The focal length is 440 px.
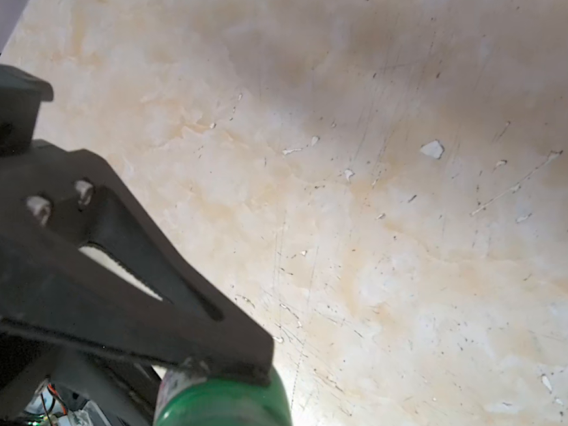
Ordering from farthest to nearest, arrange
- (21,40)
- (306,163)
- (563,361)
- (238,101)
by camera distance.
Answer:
(21,40) > (238,101) > (306,163) > (563,361)

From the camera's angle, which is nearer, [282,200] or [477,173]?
[477,173]

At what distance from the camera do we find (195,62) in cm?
38.7

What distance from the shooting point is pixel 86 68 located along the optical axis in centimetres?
42.7

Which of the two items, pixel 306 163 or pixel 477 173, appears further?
pixel 306 163

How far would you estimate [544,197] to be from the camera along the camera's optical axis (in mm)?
292

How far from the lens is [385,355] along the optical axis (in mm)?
303

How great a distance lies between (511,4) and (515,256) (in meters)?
0.15

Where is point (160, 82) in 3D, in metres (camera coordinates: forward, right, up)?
(0.396, -0.115, 0.111)

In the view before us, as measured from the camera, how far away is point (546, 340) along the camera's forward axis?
0.28 metres

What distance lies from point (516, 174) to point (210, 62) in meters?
0.24

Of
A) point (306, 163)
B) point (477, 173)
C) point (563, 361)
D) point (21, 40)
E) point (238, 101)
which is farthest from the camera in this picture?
point (21, 40)

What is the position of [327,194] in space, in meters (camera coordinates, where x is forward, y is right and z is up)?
(0.333, 0.029, 0.012)

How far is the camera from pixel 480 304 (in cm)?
29.2

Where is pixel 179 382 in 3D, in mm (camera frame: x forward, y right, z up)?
(97, -25, -37)

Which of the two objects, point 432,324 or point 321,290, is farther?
point 321,290

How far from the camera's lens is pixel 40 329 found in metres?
0.08

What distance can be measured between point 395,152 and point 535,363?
14.8 cm

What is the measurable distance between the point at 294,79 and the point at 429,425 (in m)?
0.25

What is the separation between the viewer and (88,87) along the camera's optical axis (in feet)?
1.39

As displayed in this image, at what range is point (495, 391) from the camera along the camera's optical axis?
11.11 inches

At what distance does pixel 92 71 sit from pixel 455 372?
0.40 meters

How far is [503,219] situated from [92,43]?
0.39 meters
